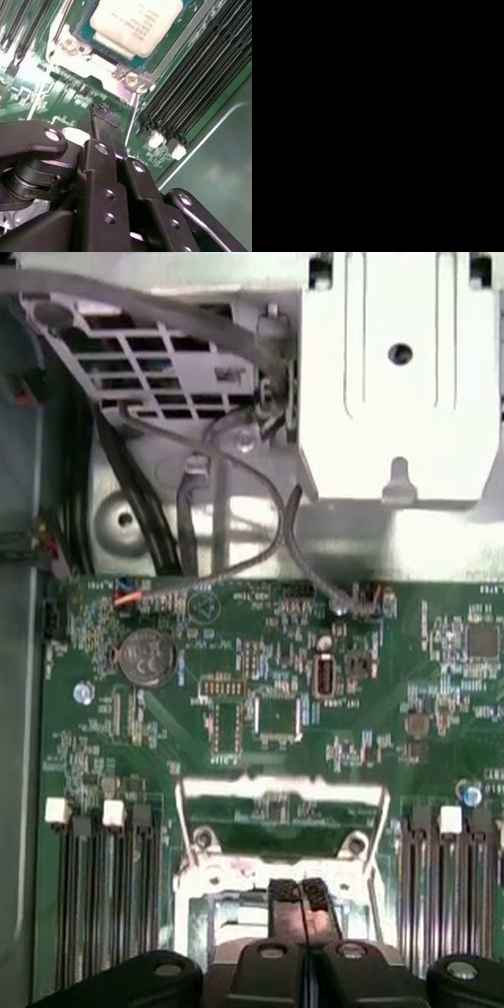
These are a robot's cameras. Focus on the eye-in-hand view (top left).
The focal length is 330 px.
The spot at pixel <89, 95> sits 224mm from the camera.
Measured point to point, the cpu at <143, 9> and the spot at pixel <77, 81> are 59mm apart.
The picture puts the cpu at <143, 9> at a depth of 195mm.
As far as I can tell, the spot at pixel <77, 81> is 217mm from the camera.
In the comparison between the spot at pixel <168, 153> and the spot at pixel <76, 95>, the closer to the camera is the spot at pixel <76, 95>.
